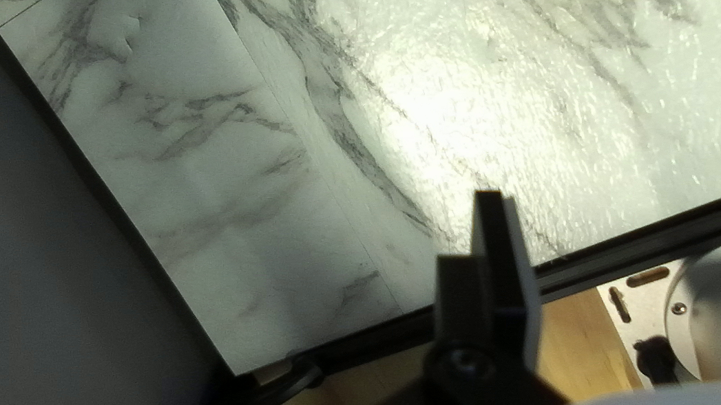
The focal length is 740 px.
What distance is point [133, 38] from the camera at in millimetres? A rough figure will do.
509 mm
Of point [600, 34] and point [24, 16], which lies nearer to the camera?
point [600, 34]
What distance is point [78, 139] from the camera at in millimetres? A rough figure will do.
552 mm
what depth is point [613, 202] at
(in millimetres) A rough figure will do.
469 mm
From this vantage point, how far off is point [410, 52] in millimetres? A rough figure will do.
465 mm
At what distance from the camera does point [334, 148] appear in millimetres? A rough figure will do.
505 mm
